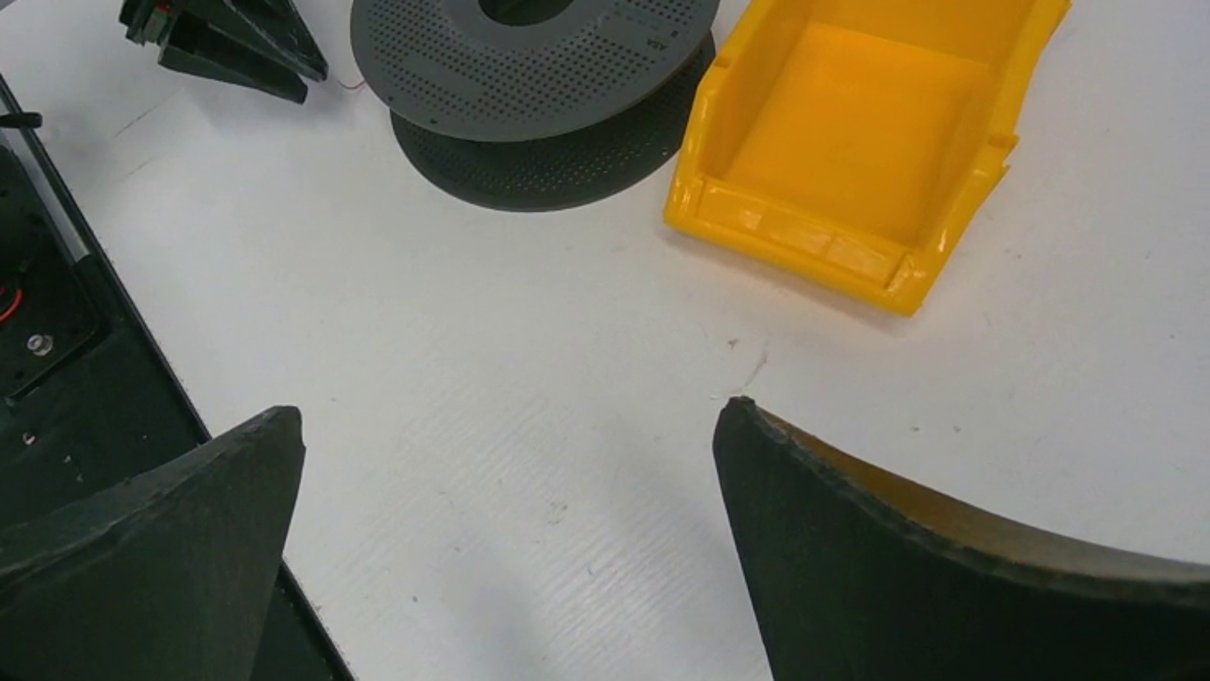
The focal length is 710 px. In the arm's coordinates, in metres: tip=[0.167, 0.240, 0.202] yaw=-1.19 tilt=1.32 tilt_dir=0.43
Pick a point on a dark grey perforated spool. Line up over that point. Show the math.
Dark grey perforated spool: pixel (530, 27)
Spot straight below the gripper: (598, 546)
Offset right in the image ≈ -0.015 m
Offset up in the image ≈ 0.246 m
Image right, in the arm's axes = (cos(yaw), sin(yaw)) = (cos(-1.19), sin(-1.19)) = (0.372, -0.928)
Image up, in the arm's axes = (-sin(yaw), cos(yaw)) = (0.928, 0.372)
Move = offset right × image right + offset up × image up = -0.015 × (0.372, -0.928) + 0.246 × (0.928, 0.372) = (0.223, 0.105) m
New position = tip + move = (0.167, 0.240) + (0.223, 0.105) = (0.390, 0.345) m
Length of the move = √(0.223² + 0.105²) = 0.246 m
Lined up already (within 0.02 m)? 0.246 ≥ 0.02, so no
